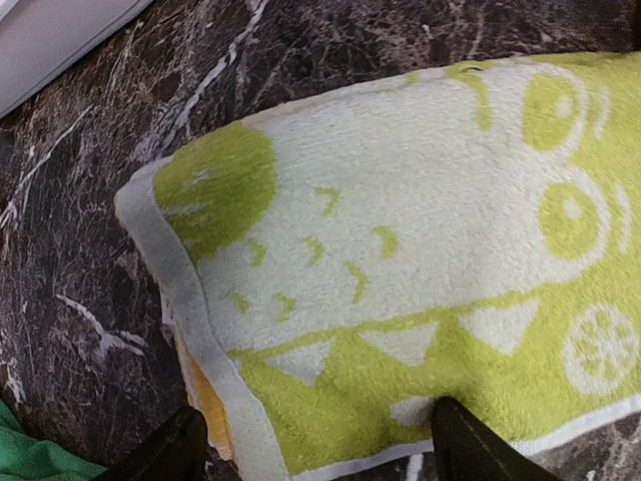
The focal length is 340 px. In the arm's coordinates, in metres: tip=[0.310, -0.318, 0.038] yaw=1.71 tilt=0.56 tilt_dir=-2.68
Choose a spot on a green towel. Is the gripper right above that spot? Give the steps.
Green towel: pixel (54, 463)
Going straight down, the gripper lands at: (324, 415)
Error right in the picture ≈ -0.161 m
Error up in the picture ≈ -0.067 m
Picture right, in the arm's axes = (cos(yaw), sin(yaw)) = (cos(1.71), sin(1.71)) = (-0.139, 0.990)
Picture up, in the arm's axes = (-sin(yaw), cos(yaw)) = (-0.990, -0.139)
Move = error right * picture right + error up * picture up = -0.161 * (-0.139, 0.990) + (-0.067) * (-0.990, -0.139) = (0.089, -0.150) m
Goal = tip + move = (0.310, -0.318) + (0.089, -0.150) = (0.399, -0.468) m
Length of the move = sqrt(0.089^2 + (-0.150)^2) = 0.174 m
Lined up (within 0.02 m)? 0.174 >= 0.02, so no
